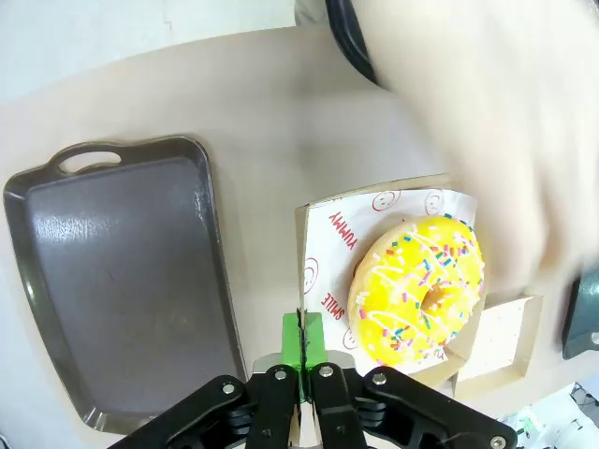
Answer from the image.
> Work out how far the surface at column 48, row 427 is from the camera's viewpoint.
426 millimeters.
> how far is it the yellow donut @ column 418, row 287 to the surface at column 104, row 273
355 millimeters.
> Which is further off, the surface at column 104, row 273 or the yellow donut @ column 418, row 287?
The surface at column 104, row 273.
